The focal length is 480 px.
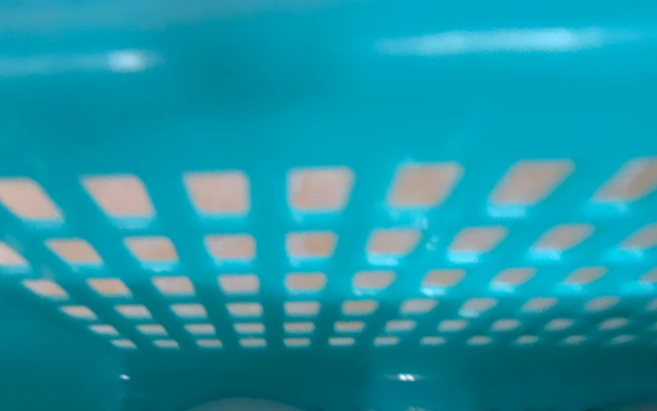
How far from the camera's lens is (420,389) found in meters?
0.13

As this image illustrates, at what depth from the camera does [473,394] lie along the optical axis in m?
0.13

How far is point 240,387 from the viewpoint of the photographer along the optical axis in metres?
0.12

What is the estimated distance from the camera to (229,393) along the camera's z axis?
121mm
